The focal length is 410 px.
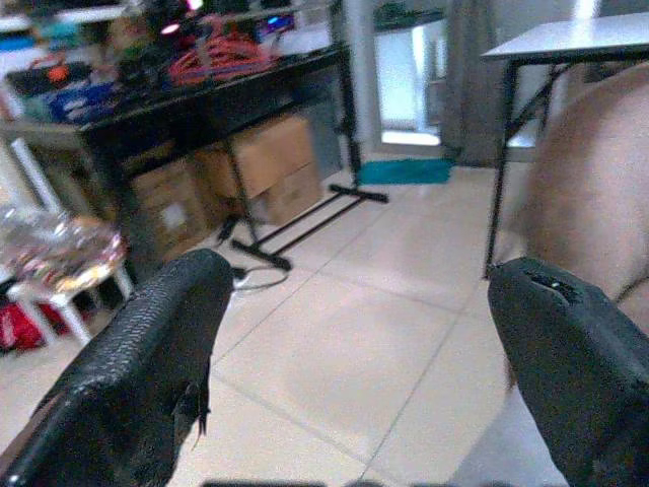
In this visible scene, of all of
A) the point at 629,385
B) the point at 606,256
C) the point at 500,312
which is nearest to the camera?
the point at 629,385

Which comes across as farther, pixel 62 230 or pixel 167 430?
pixel 62 230

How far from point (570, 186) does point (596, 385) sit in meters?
0.647

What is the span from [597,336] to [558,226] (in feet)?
2.025

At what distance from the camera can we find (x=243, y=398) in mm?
1111

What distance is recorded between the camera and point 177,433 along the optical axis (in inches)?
2.81

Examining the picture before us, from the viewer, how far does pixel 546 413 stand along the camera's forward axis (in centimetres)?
8.0

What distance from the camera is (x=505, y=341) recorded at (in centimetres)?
9.9

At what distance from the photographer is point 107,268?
128.2 cm

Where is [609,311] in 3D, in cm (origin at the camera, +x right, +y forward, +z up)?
(5.0, 7.3, -1.2)

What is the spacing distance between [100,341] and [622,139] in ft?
2.595

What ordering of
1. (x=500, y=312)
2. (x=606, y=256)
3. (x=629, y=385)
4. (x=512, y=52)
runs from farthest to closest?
(x=512, y=52), (x=606, y=256), (x=500, y=312), (x=629, y=385)

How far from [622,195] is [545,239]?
0.124 meters

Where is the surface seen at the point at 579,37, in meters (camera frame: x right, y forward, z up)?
(0.630, 1.040, 0.519)

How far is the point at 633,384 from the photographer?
61 millimetres

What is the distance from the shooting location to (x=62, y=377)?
0.063 metres

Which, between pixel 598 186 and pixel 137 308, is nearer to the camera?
pixel 137 308

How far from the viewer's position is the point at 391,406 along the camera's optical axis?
1024 millimetres

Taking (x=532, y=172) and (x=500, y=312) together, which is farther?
(x=532, y=172)

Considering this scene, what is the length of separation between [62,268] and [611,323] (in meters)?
1.427

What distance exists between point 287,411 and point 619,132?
917mm

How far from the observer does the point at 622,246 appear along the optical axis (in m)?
0.605

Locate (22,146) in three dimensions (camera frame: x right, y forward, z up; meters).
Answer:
(-1.009, 1.368, 0.321)
